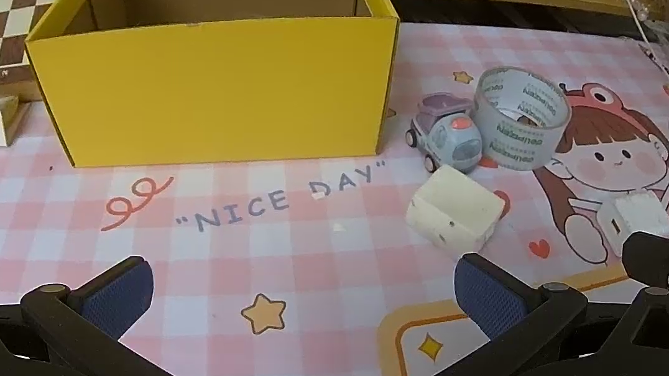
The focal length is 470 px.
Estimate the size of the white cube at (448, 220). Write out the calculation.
Real span ≈ 5.0 cm
Edge pixels: (432, 243), (476, 182)
Span in the image = √((476 - 432)² + (243 - 182)²) = 75 px
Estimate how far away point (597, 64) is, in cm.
47.0
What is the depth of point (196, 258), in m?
0.283
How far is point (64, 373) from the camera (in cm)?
6.0
